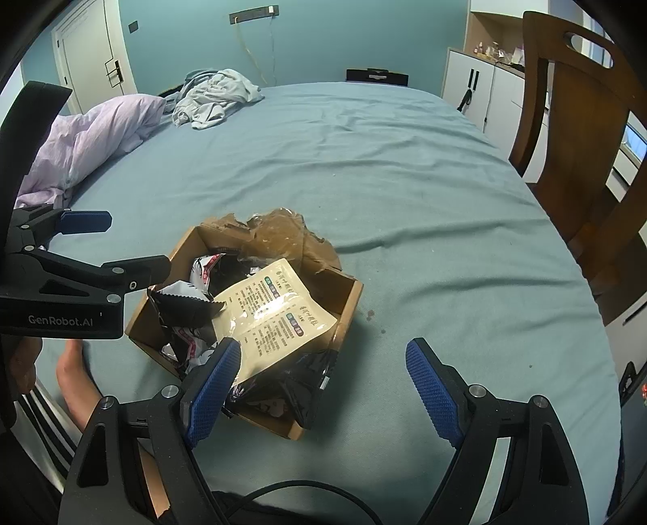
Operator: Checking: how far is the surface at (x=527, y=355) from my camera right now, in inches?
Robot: 8.2 inches
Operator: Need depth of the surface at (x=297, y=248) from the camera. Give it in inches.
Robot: 8.1 inches
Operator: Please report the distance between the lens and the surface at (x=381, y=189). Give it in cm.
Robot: 36.3 centimeters
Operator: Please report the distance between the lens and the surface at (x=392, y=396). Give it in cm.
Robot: 20.8 centimeters
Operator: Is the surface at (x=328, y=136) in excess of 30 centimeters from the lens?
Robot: yes
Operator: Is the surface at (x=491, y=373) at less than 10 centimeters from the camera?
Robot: no
